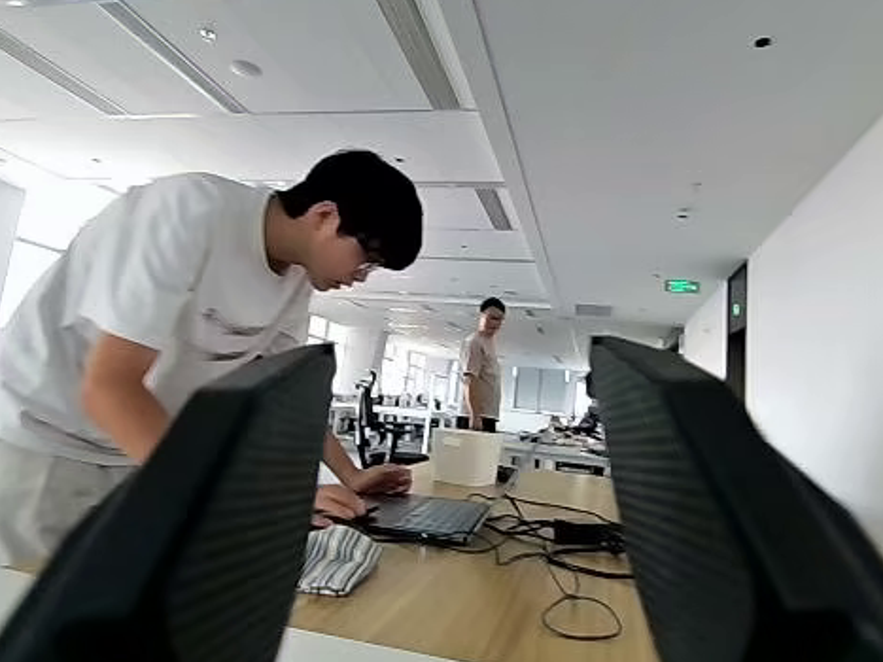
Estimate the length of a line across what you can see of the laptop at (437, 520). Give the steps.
Actual size ≈ 16.5 cm
Endpoints: (370, 514), (481, 524)
Apparent size = √((481 − 370)² + (524 − 514)²) = 111 px
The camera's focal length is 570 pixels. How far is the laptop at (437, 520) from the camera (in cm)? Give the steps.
Distance from the camera = focal length × actual size / apparent size = 570 × 16.5 / 111 = 84.7 cm
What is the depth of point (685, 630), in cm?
6.8
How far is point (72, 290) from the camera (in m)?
0.84
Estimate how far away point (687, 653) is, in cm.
6.8
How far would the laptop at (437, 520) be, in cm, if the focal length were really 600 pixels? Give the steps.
Distance from the camera = focal length × actual size / apparent size = 600 × 16.5 / 111 = 89.2 cm
